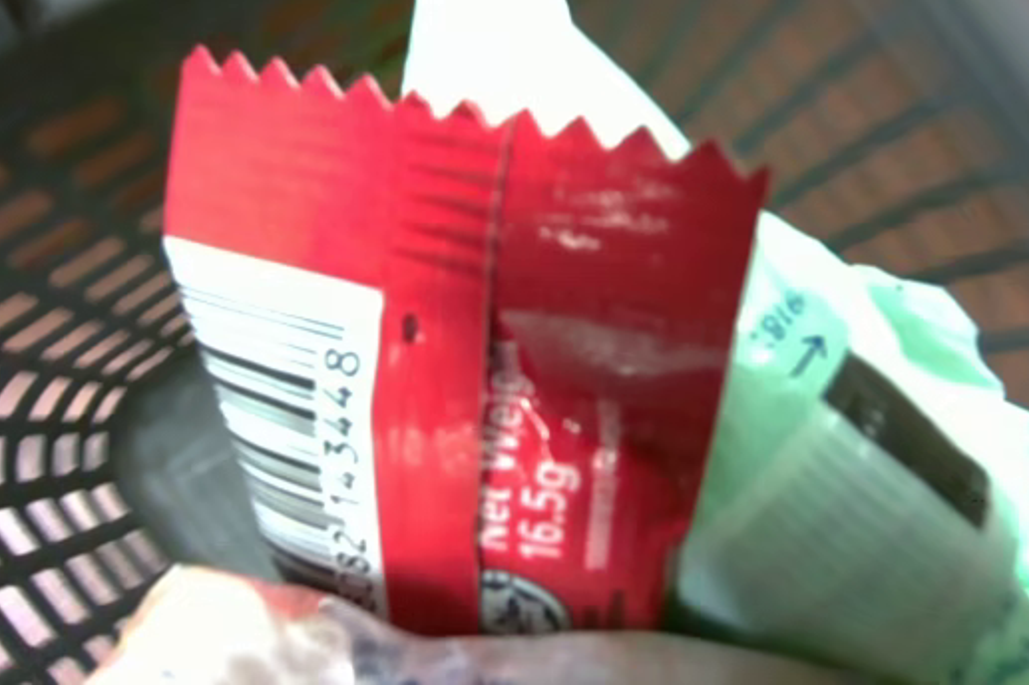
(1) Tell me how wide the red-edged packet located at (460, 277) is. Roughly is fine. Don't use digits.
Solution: two inches
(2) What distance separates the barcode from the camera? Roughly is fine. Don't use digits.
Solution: three inches
